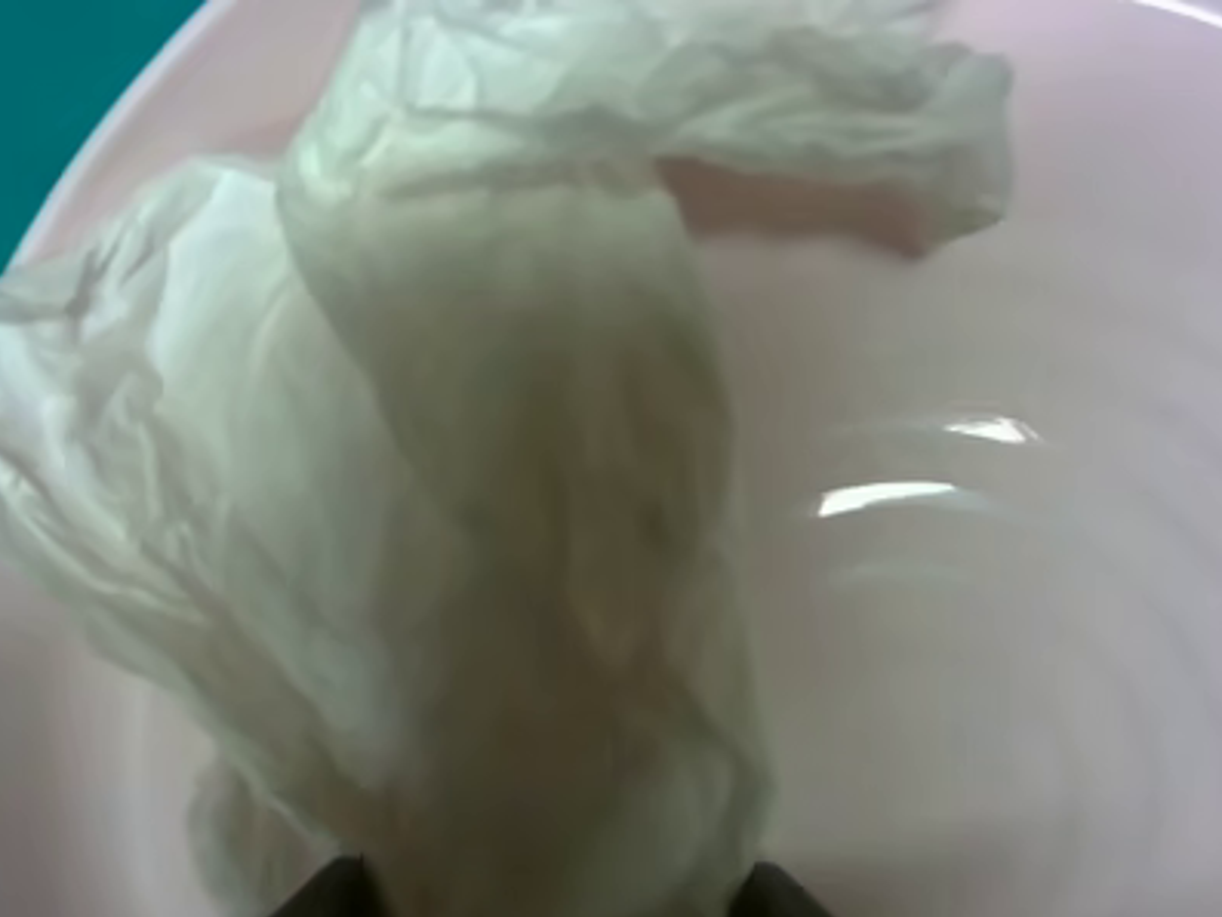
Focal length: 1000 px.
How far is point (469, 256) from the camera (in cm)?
8.5
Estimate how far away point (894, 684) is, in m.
0.098
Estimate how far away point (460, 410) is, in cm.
8.7
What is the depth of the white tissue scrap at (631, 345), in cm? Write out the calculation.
Actual span ≈ 9.0 cm
Edges: (195, 703), (983, 57)
Span in the image = √((983 − 195)² + (703 − 57)²) = 1019 px
Distance = focal length × actual span / span in the image = 1000 × 9.0 / 1019 = 8.8 cm
